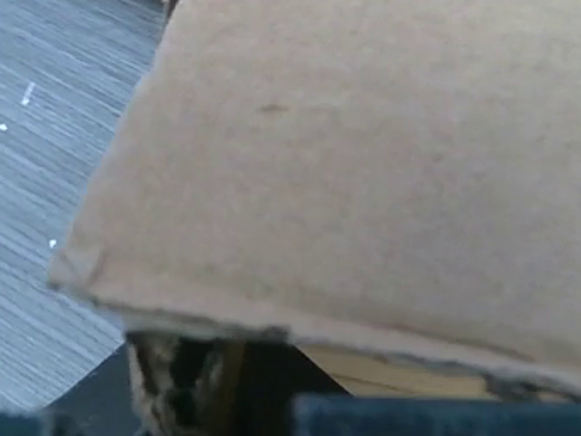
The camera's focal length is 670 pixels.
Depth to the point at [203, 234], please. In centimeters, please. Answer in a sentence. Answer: The point at [203, 234] appears at a camera distance of 6.0 cm.
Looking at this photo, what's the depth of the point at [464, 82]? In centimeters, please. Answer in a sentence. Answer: The z-distance from the camera to the point at [464, 82] is 6.8 cm.
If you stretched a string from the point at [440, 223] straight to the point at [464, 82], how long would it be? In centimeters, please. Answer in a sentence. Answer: A straight line from the point at [440, 223] to the point at [464, 82] would be 1.5 cm long.
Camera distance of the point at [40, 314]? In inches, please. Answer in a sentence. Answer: From where the picture was taken, the point at [40, 314] is about 9.0 in away.
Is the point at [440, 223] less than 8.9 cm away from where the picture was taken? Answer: Yes
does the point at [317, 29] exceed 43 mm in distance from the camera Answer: Yes
